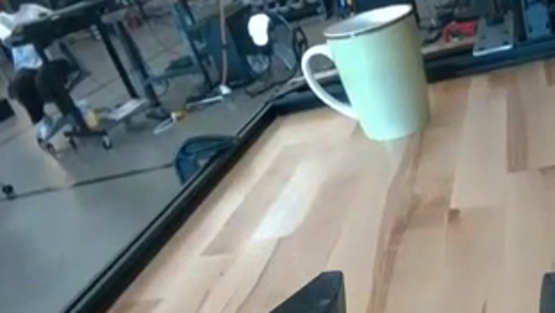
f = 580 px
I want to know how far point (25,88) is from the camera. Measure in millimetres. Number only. 3640
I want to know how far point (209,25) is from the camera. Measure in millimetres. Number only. 3336
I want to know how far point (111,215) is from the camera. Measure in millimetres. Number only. 2511
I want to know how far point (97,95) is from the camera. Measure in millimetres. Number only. 3714
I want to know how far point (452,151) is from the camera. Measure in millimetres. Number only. 396
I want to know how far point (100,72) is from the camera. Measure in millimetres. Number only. 3728
